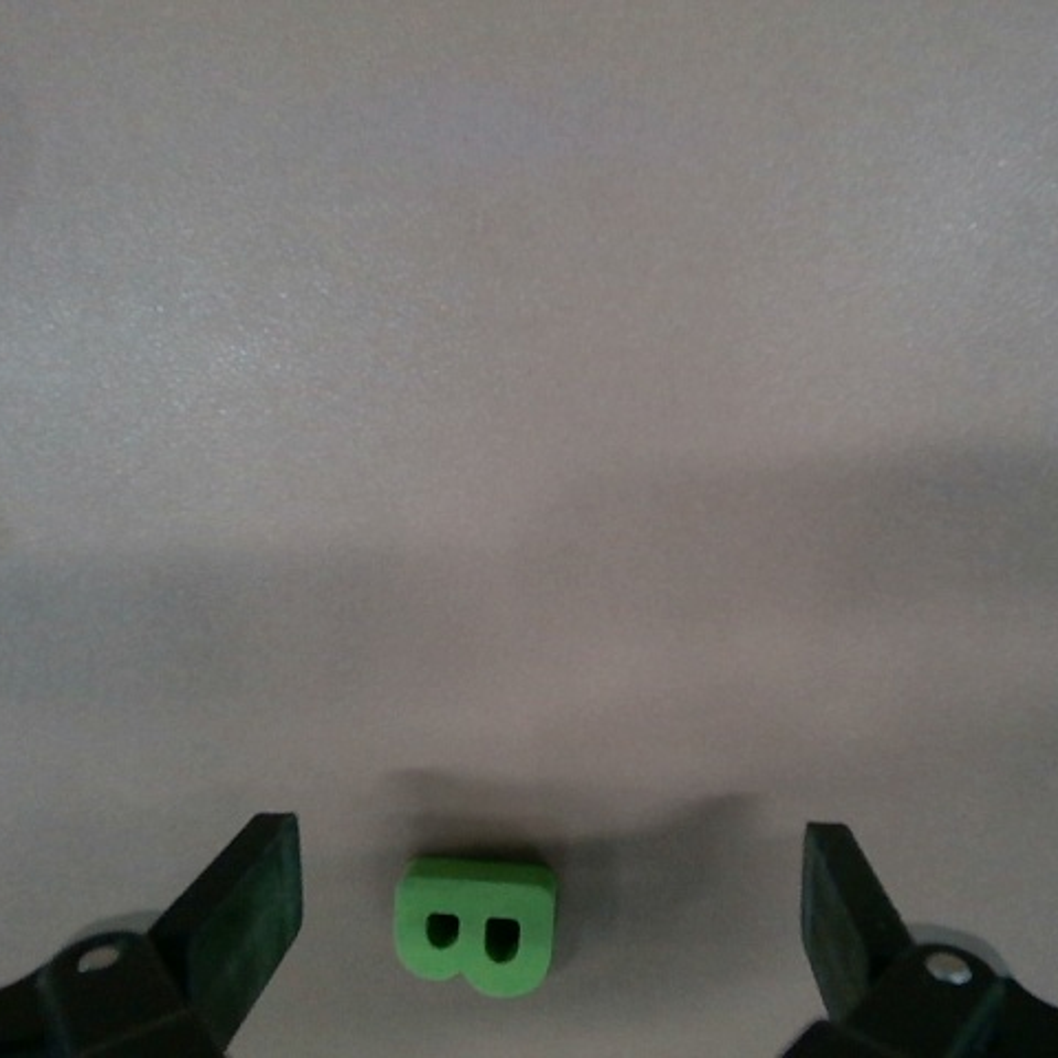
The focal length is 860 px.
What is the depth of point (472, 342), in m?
0.157
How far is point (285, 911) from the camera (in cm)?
14.4
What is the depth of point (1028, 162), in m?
0.149
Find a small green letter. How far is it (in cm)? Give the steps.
Pixel: (474, 920)
Opposite edges: (396, 922), (552, 933)
Apparent size = √((552 - 396)² + (933 - 922)²) = 156 px
Physical size ≈ 3.0 cm
Depth = focal length · physical size / apparent size = 860 · 3.0 / 156 = 16.5 cm
